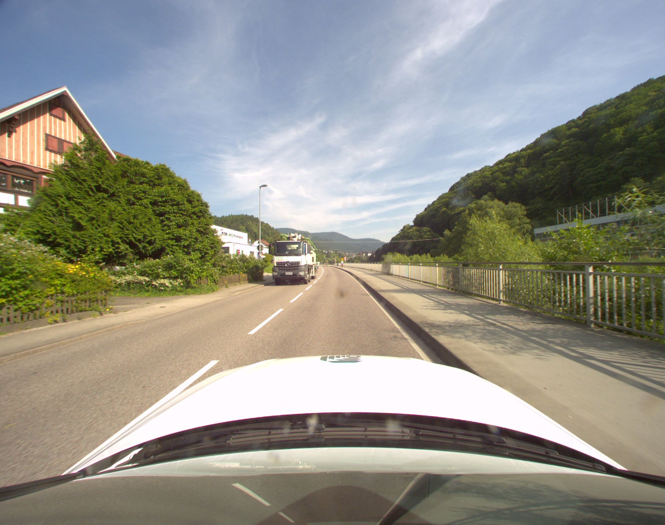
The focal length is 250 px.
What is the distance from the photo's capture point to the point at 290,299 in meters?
10.6

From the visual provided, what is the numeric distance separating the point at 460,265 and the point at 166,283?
13.7 meters

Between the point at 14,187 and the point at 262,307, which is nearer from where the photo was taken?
the point at 262,307

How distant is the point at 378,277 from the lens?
1984cm

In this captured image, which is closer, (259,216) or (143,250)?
(143,250)

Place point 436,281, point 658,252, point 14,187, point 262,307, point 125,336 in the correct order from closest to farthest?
point 658,252 < point 125,336 < point 262,307 < point 436,281 < point 14,187

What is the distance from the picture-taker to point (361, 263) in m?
43.9

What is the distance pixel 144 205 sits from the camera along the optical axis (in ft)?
49.6

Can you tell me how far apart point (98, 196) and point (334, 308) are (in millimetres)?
14528

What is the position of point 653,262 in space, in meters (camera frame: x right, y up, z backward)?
(4.59, -0.02, -3.61)

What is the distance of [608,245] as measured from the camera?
3916 mm

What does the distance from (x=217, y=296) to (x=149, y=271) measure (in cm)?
392

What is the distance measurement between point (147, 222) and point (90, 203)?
2.66 metres

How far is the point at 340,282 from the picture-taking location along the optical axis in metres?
18.7

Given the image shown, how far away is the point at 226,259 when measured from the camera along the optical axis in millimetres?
21192

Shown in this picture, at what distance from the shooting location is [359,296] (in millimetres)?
10751

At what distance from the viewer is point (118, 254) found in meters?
13.4

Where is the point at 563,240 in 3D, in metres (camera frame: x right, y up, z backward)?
(5.41, 0.49, -5.96)

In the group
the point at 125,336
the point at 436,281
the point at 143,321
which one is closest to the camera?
the point at 125,336

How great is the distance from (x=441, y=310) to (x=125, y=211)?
16.8m

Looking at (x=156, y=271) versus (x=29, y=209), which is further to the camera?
(x=29, y=209)

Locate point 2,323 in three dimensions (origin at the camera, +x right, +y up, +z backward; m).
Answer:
(-3.11, -0.58, -2.32)

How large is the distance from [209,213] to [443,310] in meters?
19.2
